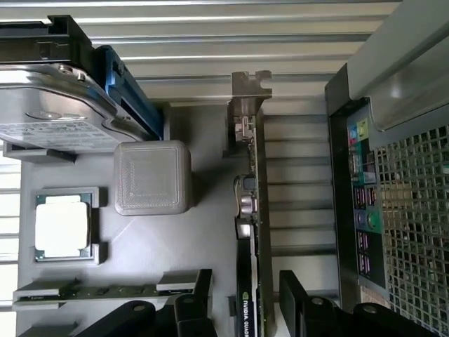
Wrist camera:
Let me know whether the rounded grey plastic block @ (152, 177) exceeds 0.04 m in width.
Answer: No
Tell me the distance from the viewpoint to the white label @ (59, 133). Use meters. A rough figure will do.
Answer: Looks like 0.17 m.
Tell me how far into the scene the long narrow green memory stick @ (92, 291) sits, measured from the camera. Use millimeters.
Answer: About 224 mm from the camera.
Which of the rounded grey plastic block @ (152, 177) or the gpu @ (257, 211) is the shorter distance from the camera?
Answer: It's the rounded grey plastic block.
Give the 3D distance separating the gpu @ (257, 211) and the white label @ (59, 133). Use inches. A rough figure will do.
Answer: ~5 in
